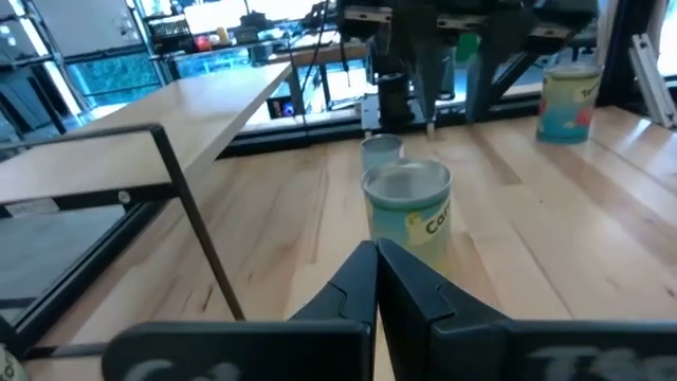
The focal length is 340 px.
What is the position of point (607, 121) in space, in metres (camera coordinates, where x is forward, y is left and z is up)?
(0.523, -0.410, 0.113)

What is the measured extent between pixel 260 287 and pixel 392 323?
261mm

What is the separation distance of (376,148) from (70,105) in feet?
14.261

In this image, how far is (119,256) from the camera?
39.9 cm

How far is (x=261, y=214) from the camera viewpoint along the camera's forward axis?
43.5 centimetres

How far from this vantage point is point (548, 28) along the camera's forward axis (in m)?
0.249

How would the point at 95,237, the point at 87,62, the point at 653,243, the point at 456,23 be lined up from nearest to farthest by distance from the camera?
the point at 456,23 < the point at 653,243 < the point at 95,237 < the point at 87,62

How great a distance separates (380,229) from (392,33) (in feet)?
0.492

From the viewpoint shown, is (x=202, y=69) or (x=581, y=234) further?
(x=202, y=69)

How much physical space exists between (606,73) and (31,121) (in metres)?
4.251

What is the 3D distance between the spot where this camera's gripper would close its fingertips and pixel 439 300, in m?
0.044

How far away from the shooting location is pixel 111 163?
24.0 centimetres

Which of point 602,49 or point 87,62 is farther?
point 87,62

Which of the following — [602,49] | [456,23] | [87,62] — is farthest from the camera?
[87,62]

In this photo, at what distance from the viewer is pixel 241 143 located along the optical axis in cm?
62.0

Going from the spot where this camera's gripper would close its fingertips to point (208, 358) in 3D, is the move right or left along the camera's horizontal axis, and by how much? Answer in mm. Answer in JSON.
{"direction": "left", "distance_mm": 24}

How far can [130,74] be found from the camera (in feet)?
11.924

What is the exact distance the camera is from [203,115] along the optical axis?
0.318 m

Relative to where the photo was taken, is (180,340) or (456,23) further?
(456,23)

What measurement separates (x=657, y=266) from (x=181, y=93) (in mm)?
526

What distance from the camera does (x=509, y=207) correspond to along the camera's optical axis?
1.211 ft

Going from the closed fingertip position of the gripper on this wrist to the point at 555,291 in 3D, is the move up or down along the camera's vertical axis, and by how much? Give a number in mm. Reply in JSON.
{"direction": "down", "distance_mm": 58}

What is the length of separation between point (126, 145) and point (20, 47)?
4271 millimetres

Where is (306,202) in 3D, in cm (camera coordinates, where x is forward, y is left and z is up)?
(44.5, 4.6, -1.1)

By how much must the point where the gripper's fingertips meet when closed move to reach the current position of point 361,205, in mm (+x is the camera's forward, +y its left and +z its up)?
(308, -14, 5)

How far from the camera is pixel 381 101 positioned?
1.941 feet

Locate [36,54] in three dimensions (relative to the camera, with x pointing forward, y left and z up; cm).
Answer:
(330.8, 297.4, 136.1)
